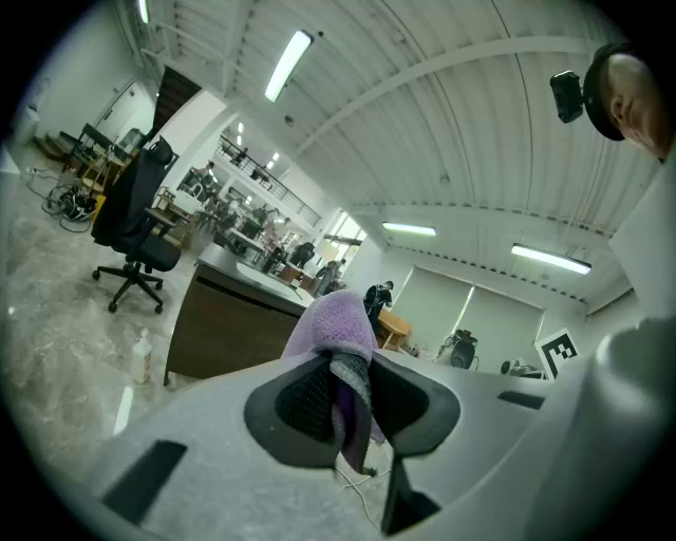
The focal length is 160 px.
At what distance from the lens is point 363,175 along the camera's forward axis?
9.272ft

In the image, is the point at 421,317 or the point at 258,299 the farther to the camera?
the point at 421,317

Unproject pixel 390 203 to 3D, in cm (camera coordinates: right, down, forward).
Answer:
(98.8, -146.3, 324.8)

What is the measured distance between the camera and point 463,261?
3566 mm

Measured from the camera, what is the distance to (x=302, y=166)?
308.7 cm

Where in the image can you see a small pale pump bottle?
(141, 357)

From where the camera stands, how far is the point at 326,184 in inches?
139.63

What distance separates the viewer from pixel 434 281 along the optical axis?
4106 mm

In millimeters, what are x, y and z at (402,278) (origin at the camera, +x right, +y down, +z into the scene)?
(1765, 229, 4681)

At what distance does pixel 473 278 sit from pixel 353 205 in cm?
363.3

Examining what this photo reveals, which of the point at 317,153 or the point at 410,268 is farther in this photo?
the point at 410,268

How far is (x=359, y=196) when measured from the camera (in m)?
3.592

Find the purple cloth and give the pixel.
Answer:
[336,323]

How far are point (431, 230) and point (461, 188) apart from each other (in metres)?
0.938

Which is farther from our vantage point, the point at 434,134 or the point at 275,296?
the point at 434,134

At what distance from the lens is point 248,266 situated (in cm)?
99.4

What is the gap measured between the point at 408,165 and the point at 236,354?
9.492ft

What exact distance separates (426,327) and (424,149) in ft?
12.677

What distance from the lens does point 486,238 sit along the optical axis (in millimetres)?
2339
